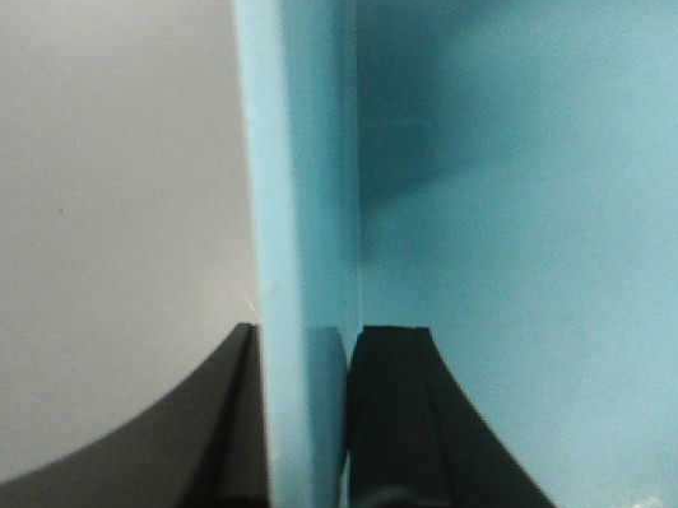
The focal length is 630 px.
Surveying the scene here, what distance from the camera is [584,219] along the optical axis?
7.28 inches

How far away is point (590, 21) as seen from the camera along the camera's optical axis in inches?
7.14

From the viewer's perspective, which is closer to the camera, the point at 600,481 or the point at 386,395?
the point at 386,395

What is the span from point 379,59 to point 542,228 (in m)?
0.072

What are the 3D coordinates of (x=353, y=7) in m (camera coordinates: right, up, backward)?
(0.004, 0.075, -0.189)

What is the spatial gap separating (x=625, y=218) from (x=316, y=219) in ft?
0.403

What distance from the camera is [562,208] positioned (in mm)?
190

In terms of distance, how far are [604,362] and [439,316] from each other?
2.12 inches

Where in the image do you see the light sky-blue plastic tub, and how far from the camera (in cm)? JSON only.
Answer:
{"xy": [539, 209], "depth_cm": 19.5}

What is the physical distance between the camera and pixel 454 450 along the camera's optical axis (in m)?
0.079

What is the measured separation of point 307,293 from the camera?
0.277ft

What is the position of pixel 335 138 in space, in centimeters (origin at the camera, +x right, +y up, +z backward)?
(-0.1, 2.7, -14.5)

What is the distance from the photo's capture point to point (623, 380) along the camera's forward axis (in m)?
0.199

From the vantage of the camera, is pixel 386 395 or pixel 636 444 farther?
pixel 636 444

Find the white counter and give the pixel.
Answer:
[82, 183]

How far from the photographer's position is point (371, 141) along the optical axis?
0.630 feet

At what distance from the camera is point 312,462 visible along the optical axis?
0.073 meters

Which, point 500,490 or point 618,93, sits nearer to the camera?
point 500,490

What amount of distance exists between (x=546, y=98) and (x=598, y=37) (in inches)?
0.99
